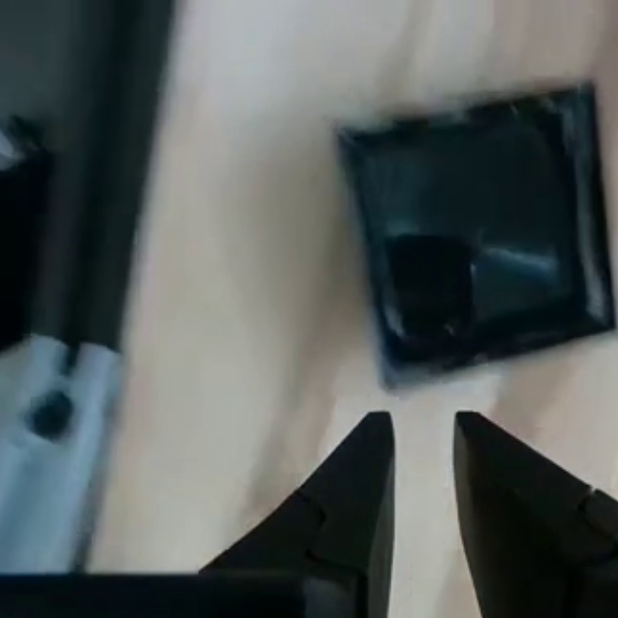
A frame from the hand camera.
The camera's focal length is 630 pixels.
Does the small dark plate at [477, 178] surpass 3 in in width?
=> No.
